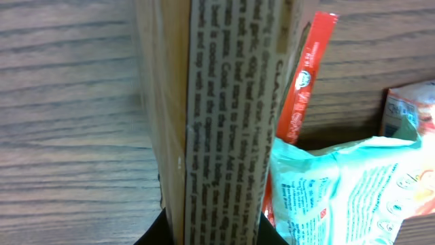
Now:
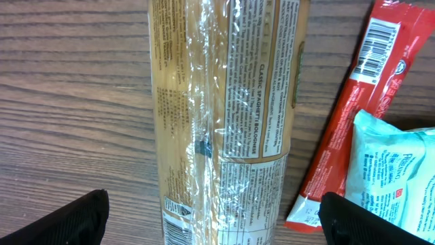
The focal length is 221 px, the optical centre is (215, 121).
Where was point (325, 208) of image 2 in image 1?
on the gripper
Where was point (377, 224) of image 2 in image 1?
on the gripper
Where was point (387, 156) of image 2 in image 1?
[304, 183]
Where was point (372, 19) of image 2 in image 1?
hidden
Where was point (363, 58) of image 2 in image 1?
hidden
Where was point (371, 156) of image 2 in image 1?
[288, 186]
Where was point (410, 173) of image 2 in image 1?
[331, 193]
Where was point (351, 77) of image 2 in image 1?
hidden
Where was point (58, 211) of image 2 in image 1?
on the gripper
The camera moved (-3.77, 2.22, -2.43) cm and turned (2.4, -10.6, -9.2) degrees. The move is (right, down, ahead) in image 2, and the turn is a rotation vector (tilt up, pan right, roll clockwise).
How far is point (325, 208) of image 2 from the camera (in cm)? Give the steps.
In image 1: it moves with the camera, so can't triangulate
Depth by eye ≈ 9.0 cm
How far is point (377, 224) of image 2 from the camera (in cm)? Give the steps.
In image 1: it moves with the camera, so can't triangulate
Depth by eye ≈ 6.4 cm
